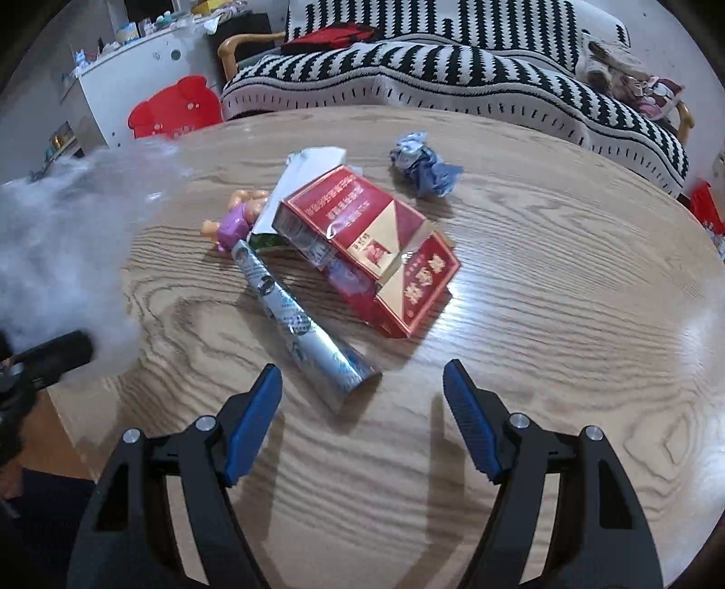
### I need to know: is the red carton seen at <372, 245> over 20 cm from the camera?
no

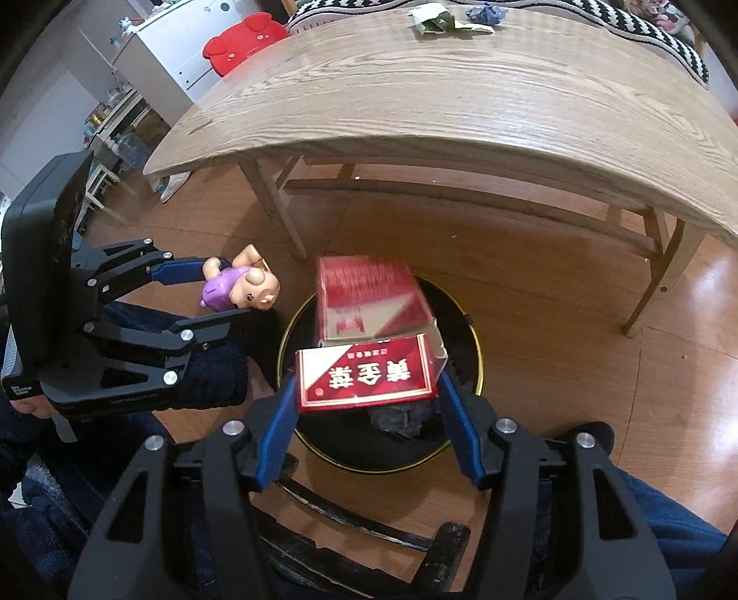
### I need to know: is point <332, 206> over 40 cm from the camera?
yes

